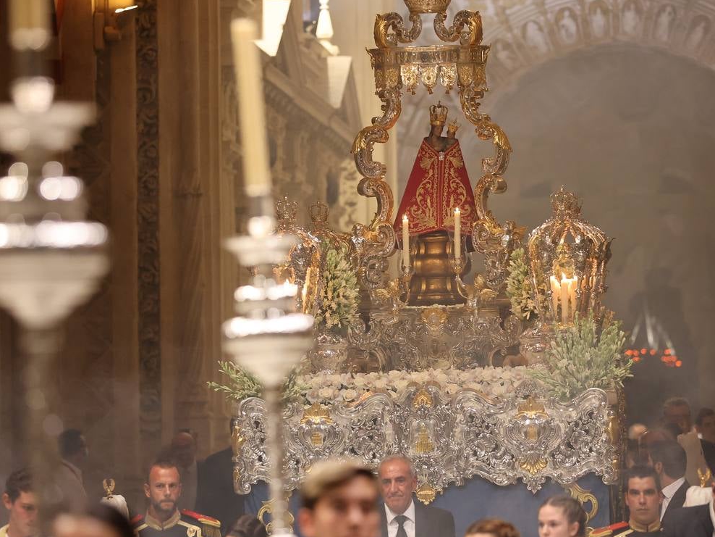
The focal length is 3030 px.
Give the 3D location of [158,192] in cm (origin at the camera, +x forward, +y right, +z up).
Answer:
(2670, -175, 67)

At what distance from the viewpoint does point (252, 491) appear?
17631 millimetres

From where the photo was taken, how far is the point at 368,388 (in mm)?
18269

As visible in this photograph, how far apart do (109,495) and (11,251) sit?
38.0ft

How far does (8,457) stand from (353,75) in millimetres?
22840

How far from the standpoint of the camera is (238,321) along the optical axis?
4.65 meters

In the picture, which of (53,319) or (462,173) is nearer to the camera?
(53,319)

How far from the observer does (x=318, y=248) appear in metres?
20.3

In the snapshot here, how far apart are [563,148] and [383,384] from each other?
35.5 meters

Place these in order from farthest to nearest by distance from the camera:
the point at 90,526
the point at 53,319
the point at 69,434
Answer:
the point at 69,434 → the point at 90,526 → the point at 53,319

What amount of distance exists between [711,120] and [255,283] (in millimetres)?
48588

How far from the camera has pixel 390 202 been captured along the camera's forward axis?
73.6 feet

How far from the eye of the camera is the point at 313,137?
4190cm

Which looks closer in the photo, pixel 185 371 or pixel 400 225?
pixel 400 225

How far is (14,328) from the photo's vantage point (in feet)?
81.5

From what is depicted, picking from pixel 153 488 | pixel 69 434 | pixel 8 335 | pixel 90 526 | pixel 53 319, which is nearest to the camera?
pixel 53 319

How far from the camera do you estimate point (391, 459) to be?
15.6 metres

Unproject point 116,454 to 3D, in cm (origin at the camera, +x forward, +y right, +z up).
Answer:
(2579, -205, -158)

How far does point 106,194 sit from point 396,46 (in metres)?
4.21

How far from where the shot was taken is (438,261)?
22031 mm

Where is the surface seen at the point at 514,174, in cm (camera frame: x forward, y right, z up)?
(5390, 280, 167)

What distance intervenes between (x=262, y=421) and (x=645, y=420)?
96.4ft

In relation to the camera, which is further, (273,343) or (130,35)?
(130,35)
